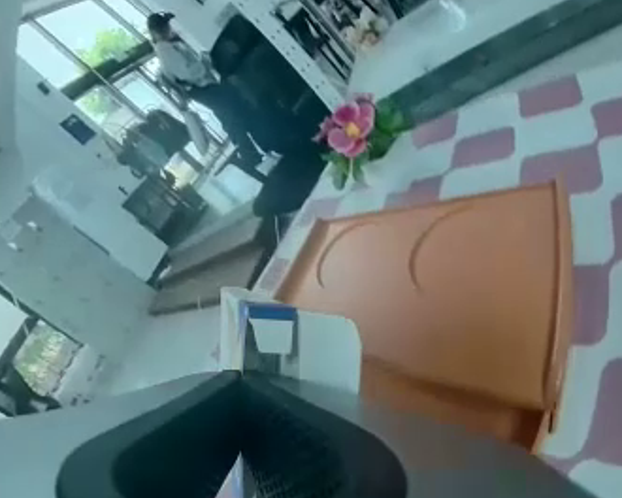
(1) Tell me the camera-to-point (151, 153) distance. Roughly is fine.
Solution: approx. 3.4 meters
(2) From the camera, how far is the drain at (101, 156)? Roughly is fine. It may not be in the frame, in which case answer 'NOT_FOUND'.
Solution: NOT_FOUND
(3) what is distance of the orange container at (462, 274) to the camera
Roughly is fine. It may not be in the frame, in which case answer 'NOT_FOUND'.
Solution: approx. 0.2 meters
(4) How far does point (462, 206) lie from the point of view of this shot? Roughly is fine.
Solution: approx. 0.2 meters
